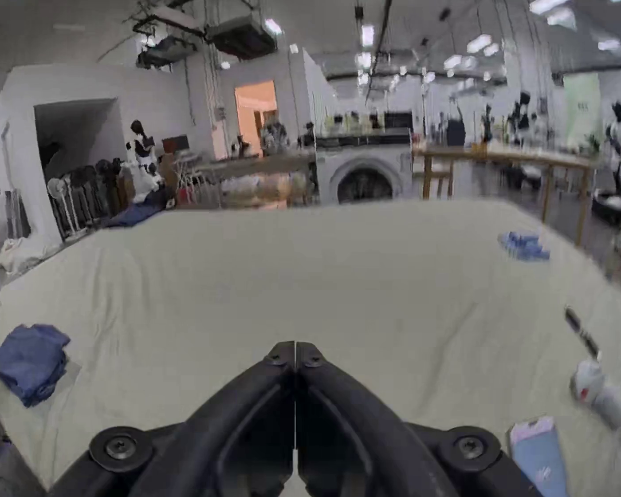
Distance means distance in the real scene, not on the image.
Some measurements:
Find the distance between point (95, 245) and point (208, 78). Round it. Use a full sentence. The segment joining point (95, 245) and point (208, 78) has a length of 626cm.
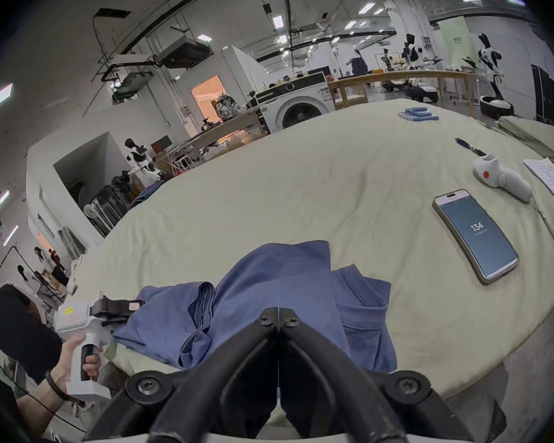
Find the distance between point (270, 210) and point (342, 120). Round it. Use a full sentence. The segment joining point (270, 210) and point (342, 120) has a length of 64cm.
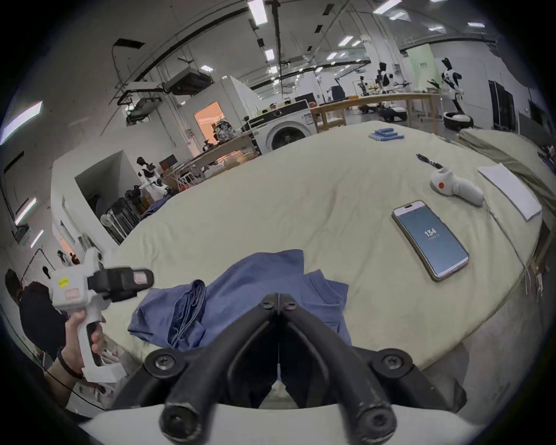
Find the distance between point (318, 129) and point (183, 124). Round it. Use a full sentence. The segment joining point (318, 129) and point (183, 124) has a length of 620cm.
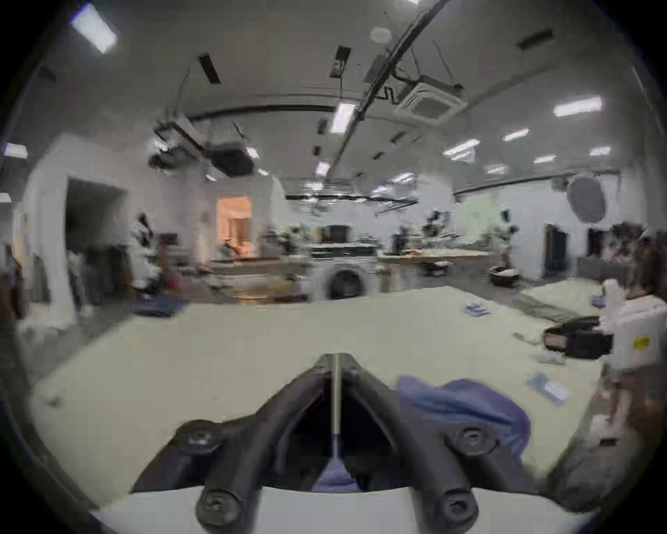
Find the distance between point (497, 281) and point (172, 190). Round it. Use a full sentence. The segment joining point (497, 281) and point (172, 190) has a length of 872cm.
